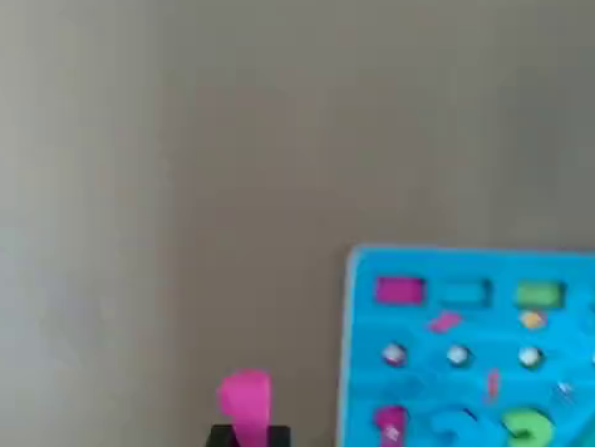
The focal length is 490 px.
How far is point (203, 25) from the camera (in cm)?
22.6
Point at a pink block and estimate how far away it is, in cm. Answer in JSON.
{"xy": [394, 290], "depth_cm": 24.4}
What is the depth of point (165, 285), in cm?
24.6
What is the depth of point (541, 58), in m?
0.23
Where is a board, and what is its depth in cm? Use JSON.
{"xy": [509, 378], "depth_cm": 25.1}
